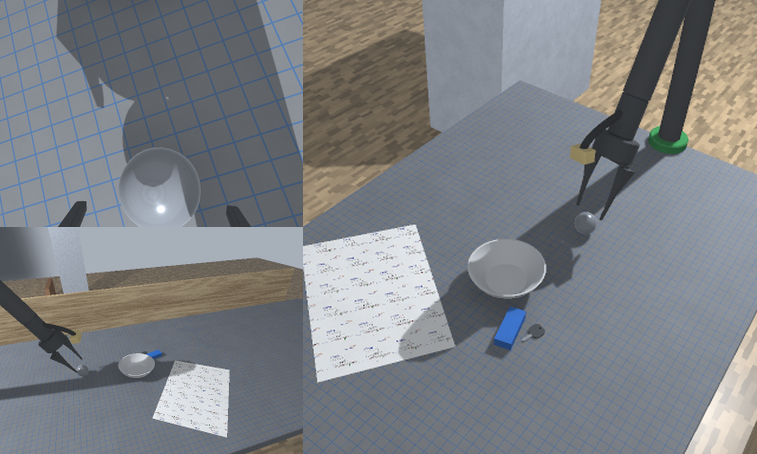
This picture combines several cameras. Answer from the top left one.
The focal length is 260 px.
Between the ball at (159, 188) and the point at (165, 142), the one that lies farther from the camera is the point at (165, 142).
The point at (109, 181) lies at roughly 164 millimetres from the camera.
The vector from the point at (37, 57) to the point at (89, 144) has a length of 77 millimetres.
